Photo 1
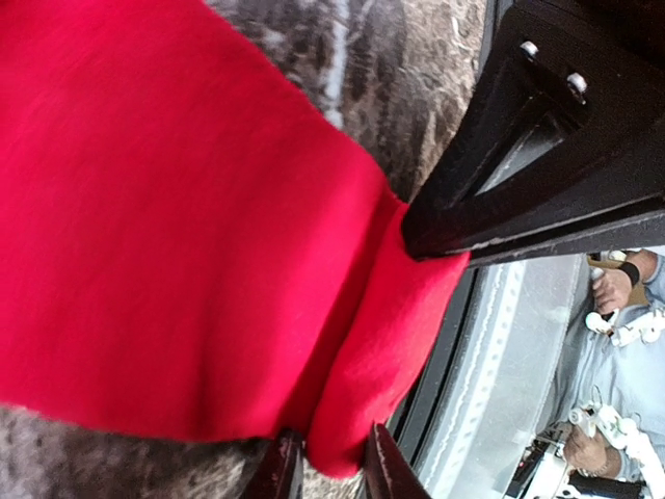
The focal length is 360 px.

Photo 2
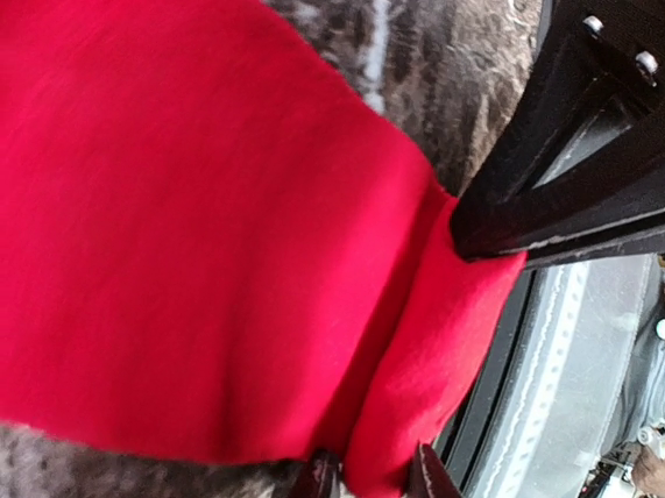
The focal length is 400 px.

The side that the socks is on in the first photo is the left.
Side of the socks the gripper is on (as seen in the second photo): right
